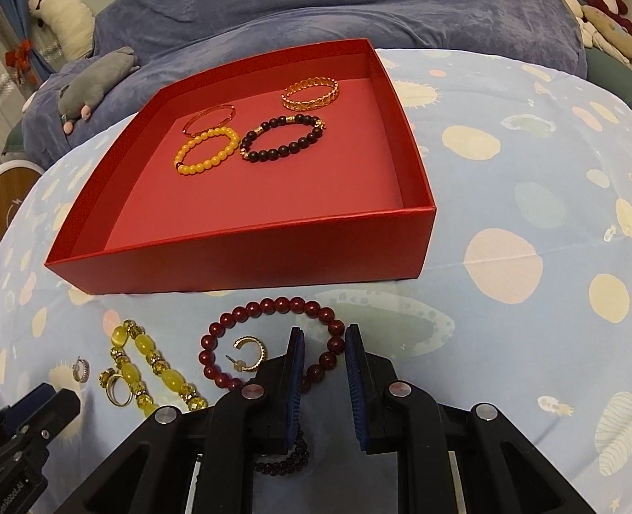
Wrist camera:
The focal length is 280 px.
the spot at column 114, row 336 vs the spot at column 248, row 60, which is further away Probably the spot at column 248, row 60.
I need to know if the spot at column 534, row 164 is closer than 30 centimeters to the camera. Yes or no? Yes.
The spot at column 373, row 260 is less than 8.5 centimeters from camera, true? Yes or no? No.
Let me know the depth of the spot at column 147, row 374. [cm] Its depth is about 13 centimeters.
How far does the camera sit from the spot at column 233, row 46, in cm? I'd say 65 centimeters.
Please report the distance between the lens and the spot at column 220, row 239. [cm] Roughly 11 centimeters from the viewpoint.
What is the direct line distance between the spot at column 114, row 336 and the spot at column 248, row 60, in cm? About 28 centimeters.
